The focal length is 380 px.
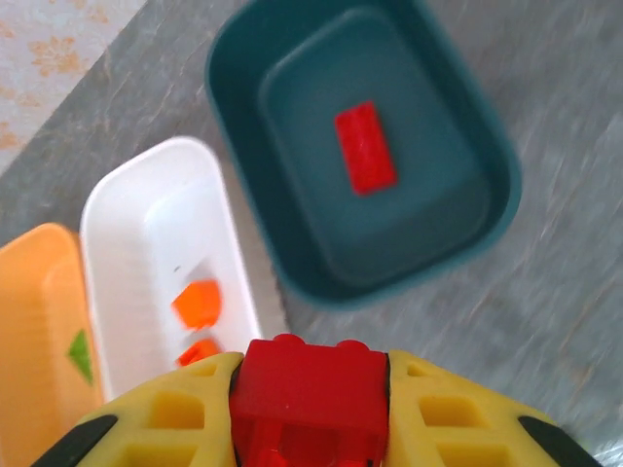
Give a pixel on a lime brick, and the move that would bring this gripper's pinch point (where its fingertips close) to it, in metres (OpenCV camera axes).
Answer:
[81,352], offset (-0.251, 0.096, 0.310)

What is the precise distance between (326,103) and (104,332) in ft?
0.91

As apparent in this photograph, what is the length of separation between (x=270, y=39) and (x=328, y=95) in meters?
0.07

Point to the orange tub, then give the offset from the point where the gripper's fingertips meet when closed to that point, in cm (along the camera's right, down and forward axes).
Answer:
[39, 311], offset (-32.2, 6.0, 34.6)

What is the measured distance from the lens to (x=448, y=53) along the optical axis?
22.6 cm

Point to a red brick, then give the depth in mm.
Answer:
(311,374), 72 mm

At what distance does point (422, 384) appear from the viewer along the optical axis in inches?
2.89

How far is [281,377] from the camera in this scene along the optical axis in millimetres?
75

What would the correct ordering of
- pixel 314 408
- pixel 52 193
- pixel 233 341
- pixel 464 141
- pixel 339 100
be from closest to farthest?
pixel 314 408 → pixel 464 141 → pixel 339 100 → pixel 233 341 → pixel 52 193

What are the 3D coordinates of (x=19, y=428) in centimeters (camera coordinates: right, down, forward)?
(-30.1, 20.2, 38.5)

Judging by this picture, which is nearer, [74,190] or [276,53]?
[276,53]

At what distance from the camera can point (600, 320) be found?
0.776 feet

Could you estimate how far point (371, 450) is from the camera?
0.187 ft

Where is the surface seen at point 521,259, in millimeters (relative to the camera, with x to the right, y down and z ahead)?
(140, 20, 258)

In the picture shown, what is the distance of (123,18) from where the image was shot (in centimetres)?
43.9

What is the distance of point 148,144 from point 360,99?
0.24 metres

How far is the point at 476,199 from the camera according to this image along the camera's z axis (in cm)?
26.9

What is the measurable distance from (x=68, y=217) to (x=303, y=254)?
1.101 ft

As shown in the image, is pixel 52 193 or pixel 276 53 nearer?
pixel 276 53

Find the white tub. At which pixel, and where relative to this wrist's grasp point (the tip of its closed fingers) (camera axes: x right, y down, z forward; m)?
(147,225), offset (-0.174, -0.040, 0.297)

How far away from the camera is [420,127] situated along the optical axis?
0.952 ft

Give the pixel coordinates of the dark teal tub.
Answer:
(501, 179)
